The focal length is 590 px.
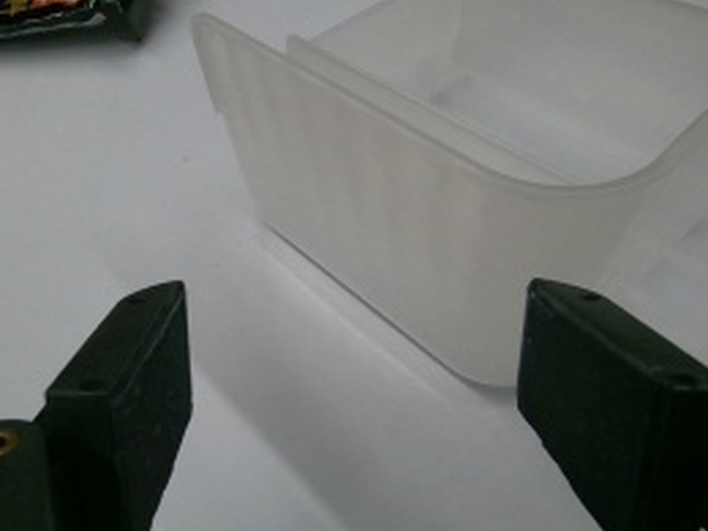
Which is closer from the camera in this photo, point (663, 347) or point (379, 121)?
point (663, 347)

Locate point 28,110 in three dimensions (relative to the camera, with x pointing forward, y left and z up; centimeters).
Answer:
(29.6, 17.0, 8.1)

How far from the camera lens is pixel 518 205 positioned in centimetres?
11.5

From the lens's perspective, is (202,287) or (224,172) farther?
(224,172)

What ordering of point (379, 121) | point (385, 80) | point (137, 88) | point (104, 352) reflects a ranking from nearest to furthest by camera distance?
point (104, 352) < point (379, 121) < point (385, 80) < point (137, 88)

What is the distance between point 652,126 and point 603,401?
0.654 ft

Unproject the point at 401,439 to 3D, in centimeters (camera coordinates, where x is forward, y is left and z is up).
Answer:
(17.7, -1.4, -5.2)

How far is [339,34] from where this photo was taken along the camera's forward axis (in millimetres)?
226

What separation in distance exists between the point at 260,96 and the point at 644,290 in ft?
0.478

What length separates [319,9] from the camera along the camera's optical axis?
34.8 centimetres

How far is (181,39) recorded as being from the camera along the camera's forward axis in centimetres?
33.5

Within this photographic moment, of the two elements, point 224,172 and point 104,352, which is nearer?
point 104,352

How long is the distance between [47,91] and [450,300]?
10.33 inches

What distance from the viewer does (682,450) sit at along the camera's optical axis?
0.071m

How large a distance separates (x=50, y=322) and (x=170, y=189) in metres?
0.077

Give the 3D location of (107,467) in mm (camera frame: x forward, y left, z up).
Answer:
(65, 28, -23)

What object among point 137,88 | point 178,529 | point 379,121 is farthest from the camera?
point 137,88

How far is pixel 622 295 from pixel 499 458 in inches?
3.03

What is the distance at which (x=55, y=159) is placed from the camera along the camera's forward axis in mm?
269

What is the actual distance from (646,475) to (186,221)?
0.657ft

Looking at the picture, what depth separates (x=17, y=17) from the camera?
0.321 metres

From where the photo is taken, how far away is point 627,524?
7.6 centimetres

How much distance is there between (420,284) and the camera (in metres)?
0.163
